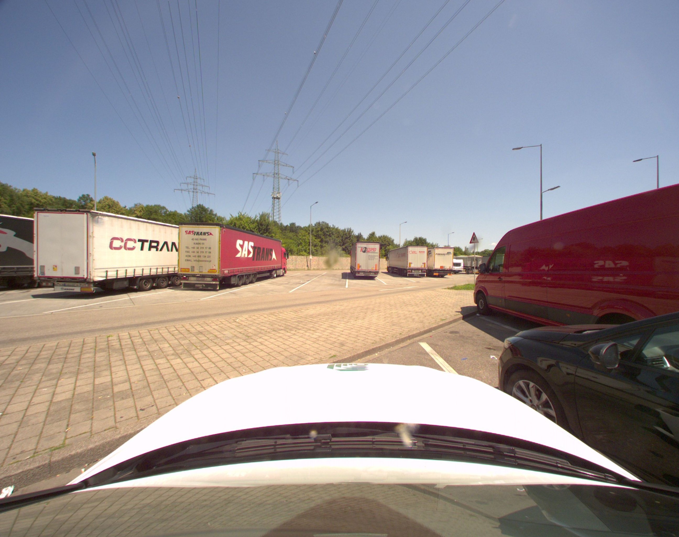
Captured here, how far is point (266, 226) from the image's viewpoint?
45908mm

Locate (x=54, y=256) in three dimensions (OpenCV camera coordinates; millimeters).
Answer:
(-13085, -468, 11464)

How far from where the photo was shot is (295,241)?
53214mm

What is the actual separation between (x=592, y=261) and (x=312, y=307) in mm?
6895

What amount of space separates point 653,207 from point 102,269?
17.9m

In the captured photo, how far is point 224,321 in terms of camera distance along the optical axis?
640cm

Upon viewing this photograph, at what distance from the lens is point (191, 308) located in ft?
31.0

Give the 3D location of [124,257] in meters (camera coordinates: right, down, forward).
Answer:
(-11.35, -0.51, 13.10)

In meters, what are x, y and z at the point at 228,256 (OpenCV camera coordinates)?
(-7.11, -0.66, 15.56)

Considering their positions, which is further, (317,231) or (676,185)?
(317,231)

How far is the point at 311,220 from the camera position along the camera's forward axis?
48156 mm

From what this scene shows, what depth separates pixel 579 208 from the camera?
4.55 metres

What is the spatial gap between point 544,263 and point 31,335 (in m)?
11.3

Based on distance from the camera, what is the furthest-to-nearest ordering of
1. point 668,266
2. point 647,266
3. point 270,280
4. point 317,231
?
point 317,231 > point 270,280 > point 647,266 > point 668,266

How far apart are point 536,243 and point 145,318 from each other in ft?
34.5

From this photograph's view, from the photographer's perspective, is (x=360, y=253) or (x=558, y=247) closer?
(x=558, y=247)

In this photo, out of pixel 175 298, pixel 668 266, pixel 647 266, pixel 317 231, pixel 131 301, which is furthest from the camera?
pixel 317 231

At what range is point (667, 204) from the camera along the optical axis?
3.18 m

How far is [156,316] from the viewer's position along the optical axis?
7878 mm

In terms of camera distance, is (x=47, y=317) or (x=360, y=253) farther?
(x=360, y=253)

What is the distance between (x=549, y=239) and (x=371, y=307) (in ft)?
16.8

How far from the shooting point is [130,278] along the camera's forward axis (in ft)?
45.8

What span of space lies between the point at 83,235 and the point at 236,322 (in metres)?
10.6
